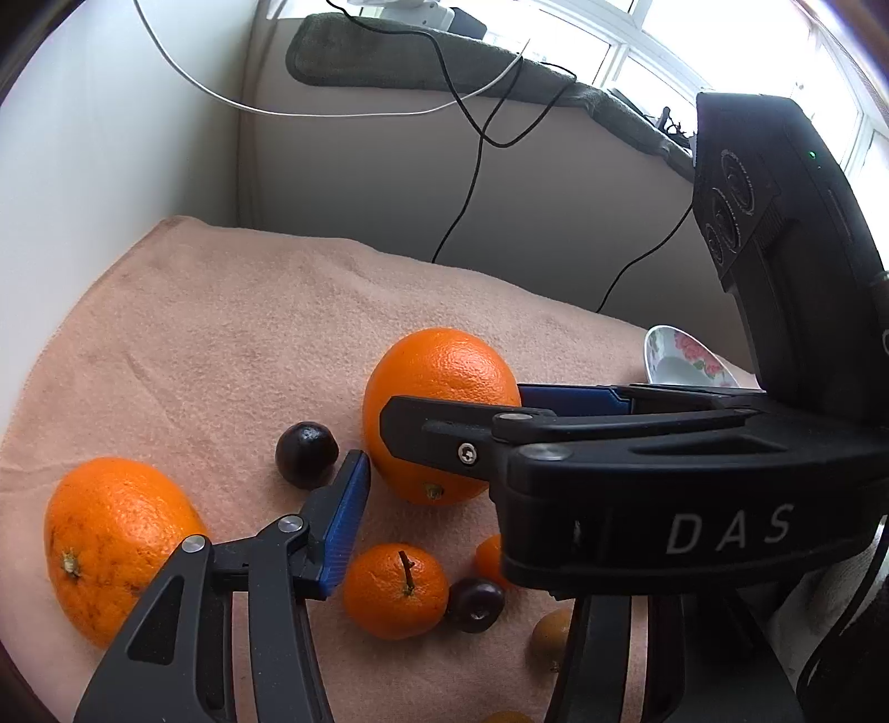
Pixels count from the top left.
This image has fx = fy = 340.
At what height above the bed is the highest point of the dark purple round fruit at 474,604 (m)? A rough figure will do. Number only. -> 0.02
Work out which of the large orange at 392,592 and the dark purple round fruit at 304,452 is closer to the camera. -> large orange
